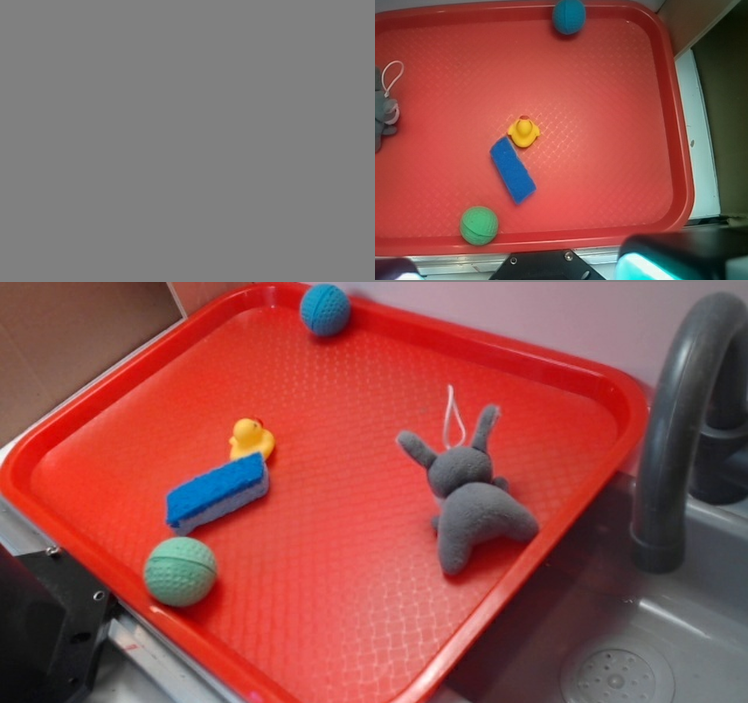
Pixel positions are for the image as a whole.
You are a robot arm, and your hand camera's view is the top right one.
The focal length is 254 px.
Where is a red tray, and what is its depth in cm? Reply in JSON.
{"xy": [679, 137], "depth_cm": 29.5}
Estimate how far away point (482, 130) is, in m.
0.302
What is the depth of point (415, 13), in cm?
30.6
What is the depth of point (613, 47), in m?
0.316
